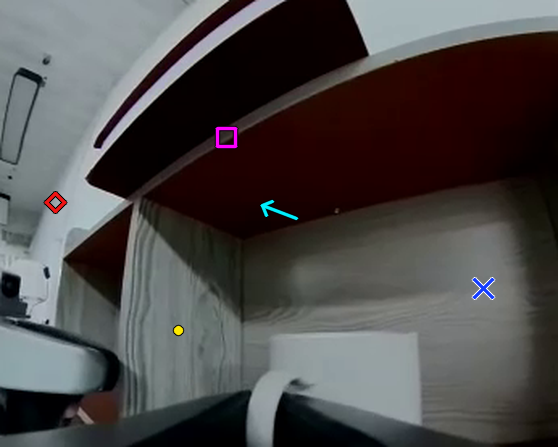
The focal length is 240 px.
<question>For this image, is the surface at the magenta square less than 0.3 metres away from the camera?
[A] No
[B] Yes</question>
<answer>[B]</answer>
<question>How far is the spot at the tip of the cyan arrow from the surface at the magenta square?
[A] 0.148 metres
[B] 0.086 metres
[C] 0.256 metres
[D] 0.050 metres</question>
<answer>[B]</answer>
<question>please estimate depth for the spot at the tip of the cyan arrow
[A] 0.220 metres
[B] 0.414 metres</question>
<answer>[A]</answer>
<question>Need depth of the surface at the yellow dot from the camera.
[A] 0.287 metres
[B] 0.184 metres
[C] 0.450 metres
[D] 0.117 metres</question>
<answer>[B]</answer>
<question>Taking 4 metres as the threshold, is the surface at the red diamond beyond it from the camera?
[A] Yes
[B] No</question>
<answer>[B]</answer>
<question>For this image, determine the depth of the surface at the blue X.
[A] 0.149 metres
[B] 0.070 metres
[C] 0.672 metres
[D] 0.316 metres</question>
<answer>[A]</answer>
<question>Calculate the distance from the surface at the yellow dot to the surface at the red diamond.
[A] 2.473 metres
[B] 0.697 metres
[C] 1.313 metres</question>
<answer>[A]</answer>
